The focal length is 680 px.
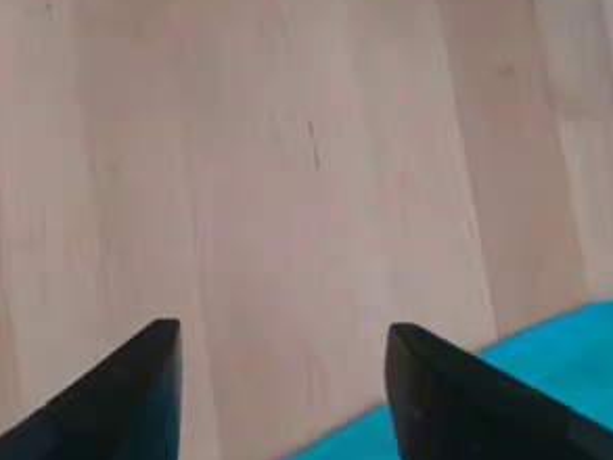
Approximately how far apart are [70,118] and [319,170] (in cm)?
12.9

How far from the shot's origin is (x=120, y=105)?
13.38 inches

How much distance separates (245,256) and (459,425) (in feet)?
0.845

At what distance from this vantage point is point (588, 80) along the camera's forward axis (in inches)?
14.27

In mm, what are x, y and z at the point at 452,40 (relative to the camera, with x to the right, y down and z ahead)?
(73, -96, 359)

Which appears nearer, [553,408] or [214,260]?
[553,408]

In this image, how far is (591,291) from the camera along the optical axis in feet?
1.140

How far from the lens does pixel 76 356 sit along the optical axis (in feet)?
1.053

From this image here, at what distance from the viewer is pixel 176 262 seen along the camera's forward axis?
33.1cm

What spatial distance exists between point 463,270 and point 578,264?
0.056 metres

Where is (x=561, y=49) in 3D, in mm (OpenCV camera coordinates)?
(128, -92, 363)

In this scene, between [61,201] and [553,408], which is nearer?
[553,408]

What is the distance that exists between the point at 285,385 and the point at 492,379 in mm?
250

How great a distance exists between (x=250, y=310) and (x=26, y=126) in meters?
0.147

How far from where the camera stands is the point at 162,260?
0.331m

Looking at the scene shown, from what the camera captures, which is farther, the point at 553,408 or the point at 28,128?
the point at 28,128

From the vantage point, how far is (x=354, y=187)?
34.4 centimetres

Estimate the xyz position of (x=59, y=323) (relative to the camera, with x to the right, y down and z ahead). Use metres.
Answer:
(-0.122, 0.046, 0.322)

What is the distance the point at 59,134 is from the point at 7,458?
11.84 inches

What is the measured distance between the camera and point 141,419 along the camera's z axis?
72 millimetres

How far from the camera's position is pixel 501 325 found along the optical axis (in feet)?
1.120
